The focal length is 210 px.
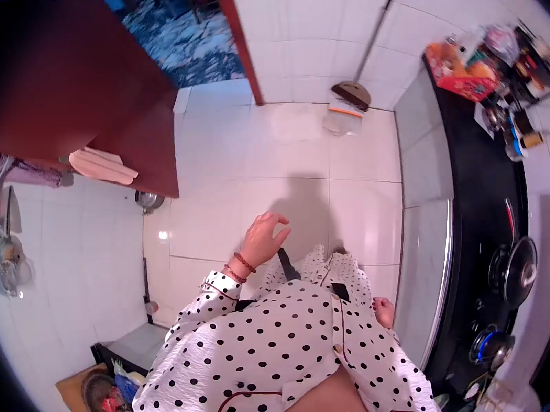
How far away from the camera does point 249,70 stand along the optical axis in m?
1.075

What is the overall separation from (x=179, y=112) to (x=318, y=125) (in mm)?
1152

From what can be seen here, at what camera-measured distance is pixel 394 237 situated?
4.197 feet

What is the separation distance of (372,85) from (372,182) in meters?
0.706

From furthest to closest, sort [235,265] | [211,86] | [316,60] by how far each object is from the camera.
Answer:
[211,86] → [316,60] → [235,265]

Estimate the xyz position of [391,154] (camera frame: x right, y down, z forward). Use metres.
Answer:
(0.828, -0.381, 1.325)

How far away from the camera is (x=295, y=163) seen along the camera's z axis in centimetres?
139.4

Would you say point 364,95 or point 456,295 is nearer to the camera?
point 456,295

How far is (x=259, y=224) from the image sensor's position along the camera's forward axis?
1.444 ft

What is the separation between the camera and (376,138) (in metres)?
1.349

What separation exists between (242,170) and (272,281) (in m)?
1.028

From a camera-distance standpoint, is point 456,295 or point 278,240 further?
point 456,295

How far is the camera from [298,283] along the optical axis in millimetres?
346

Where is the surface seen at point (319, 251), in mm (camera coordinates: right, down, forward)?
(179, 184, 820)

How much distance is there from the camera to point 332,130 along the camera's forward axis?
1.363 m

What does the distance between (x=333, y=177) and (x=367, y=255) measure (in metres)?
0.571

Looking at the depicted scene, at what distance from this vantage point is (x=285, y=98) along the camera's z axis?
1.414m

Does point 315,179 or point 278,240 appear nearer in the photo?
point 278,240

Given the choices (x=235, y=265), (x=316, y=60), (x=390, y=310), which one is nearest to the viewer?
(x=235, y=265)

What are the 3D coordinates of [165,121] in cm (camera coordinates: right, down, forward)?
(-90.7, -69.4, 147.0)

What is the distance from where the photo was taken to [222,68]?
5.114 feet

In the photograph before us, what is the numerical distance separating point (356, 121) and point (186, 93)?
1465 millimetres

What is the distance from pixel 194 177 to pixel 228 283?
1.296 metres
